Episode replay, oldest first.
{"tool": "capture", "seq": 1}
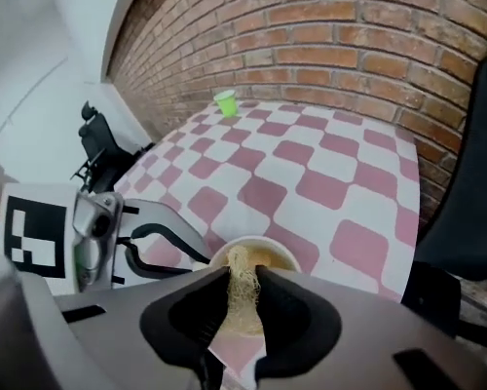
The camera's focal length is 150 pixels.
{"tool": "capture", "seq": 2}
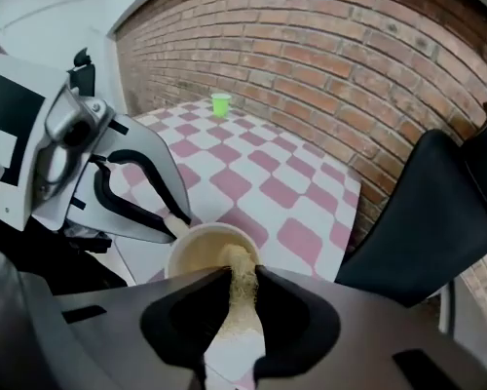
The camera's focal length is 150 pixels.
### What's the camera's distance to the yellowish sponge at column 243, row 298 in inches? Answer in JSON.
{"answer_in": 3.9}

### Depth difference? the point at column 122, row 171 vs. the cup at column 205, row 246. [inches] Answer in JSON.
{"answer_in": 6.4}

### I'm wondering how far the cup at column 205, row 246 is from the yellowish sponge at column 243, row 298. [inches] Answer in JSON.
{"answer_in": 2.3}

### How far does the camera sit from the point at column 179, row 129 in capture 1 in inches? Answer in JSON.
{"answer_in": 22.7}

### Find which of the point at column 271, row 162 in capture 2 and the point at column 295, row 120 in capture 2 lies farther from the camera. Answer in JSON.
{"answer": "point at column 295, row 120 in capture 2"}

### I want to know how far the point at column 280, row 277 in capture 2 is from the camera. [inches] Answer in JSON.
{"answer_in": 3.3}

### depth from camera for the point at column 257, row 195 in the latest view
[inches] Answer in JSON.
{"answer_in": 12.2}

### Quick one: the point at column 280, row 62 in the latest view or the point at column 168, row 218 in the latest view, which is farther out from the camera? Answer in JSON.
{"answer": "point at column 280, row 62 in the latest view"}

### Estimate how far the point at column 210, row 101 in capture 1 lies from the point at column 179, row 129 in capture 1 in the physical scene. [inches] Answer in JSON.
{"answer_in": 10.9}

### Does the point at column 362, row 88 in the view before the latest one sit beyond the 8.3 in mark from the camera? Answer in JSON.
{"answer": true}

